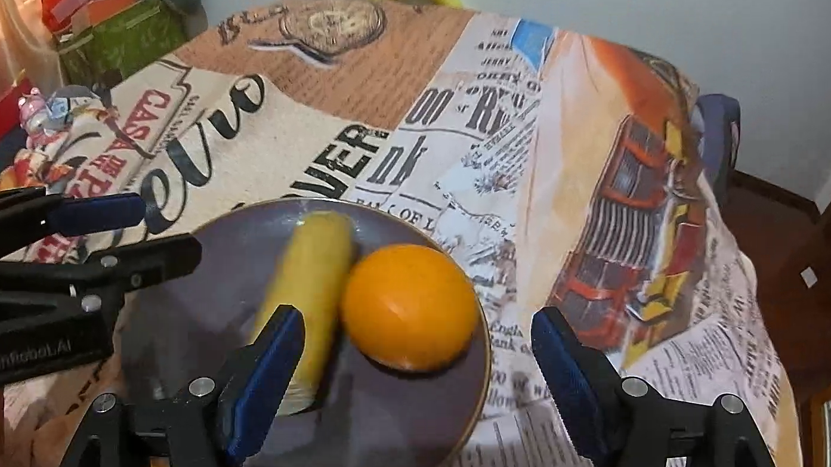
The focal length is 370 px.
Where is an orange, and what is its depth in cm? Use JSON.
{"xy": [408, 303], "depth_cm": 15.3}
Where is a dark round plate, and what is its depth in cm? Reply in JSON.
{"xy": [378, 429], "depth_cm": 14.5}
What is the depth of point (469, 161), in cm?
27.6
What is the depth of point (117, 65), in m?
0.922
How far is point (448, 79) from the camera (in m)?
0.350
